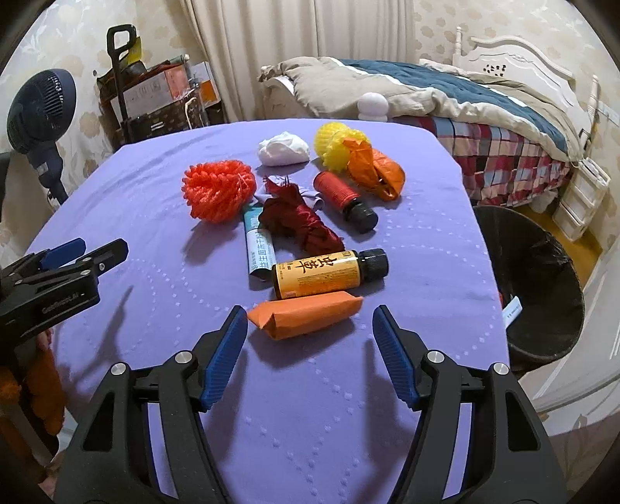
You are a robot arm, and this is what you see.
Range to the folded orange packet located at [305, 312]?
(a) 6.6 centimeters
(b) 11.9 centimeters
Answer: (b)
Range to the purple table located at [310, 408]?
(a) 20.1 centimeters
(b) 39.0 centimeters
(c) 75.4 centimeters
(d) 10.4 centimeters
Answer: (d)
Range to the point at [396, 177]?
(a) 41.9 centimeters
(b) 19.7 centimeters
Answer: (b)
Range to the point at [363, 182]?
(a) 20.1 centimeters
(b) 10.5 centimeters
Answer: (a)
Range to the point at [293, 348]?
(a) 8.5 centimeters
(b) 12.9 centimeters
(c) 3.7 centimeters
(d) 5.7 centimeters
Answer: (b)
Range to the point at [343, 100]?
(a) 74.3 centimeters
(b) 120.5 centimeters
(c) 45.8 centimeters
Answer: (c)
